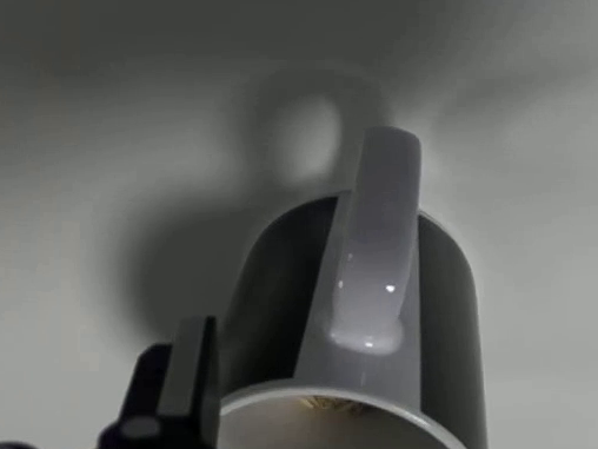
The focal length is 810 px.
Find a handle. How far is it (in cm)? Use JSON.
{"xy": [378, 244], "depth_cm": 19.5}
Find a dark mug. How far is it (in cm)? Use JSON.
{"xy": [363, 388], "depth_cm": 19.7}
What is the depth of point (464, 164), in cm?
26.9
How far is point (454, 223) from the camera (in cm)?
28.2
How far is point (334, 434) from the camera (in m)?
0.300
